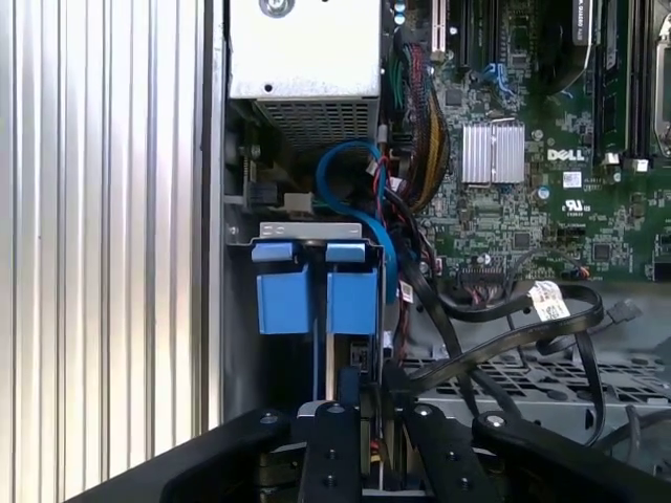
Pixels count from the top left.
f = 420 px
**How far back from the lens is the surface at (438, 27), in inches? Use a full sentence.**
The surface at (438, 27) lies at roughly 11.5in from the camera.

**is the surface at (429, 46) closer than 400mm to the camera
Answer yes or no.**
yes

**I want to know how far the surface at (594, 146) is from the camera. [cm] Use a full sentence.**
The surface at (594, 146) sits 29.5cm from the camera.

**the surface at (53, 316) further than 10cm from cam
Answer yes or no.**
yes

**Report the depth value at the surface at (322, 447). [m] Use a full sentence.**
From where the picture was taken, the surface at (322, 447) is about 0.093m away.

